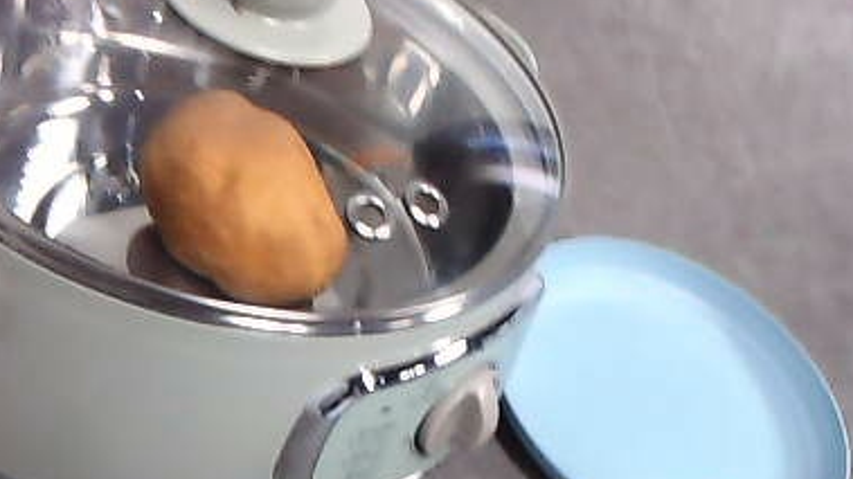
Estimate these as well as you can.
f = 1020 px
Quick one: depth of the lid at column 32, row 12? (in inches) 14.3
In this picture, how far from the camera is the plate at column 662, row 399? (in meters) 0.525
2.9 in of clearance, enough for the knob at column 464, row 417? yes
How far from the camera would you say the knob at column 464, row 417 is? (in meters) 0.350
